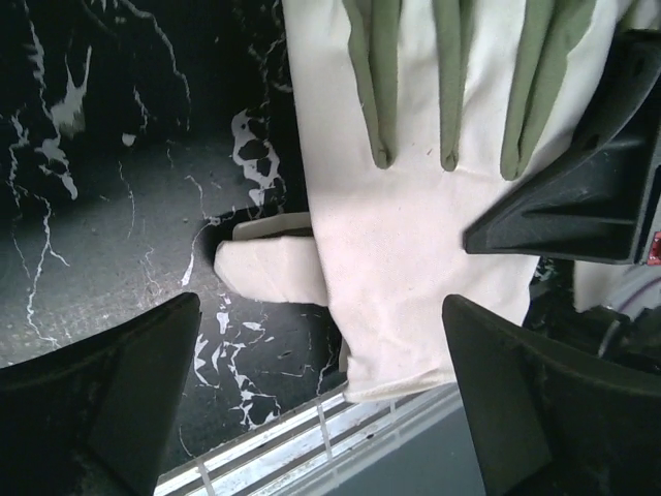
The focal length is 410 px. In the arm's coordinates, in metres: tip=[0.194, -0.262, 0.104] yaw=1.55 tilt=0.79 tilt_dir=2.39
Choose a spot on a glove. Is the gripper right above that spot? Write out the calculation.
Glove: pixel (388, 226)
Where the gripper would land: (235, 247)
Gap right in the picture ≈ 0.072 m
Gap up in the picture ≈ 0.009 m
Picture right, in the arm's axes = (cos(yaw), sin(yaw)) = (cos(1.55), sin(1.55)) = (0.021, 1.000)
Picture up, in the arm's axes = (-sin(yaw), cos(yaw)) = (-1.000, 0.021)
Move = gap right * picture right + gap up * picture up = 0.072 * (0.021, 1.000) + 0.009 * (-1.000, 0.021) = (-0.007, 0.072) m
Goal = tip + move = (0.194, -0.262) + (-0.007, 0.072) = (0.187, -0.190) m
Length of the move = sqrt((-0.007)^2 + 0.072^2) = 0.072 m
Lined up (within 0.02 m)? 0.072 >= 0.02, so no
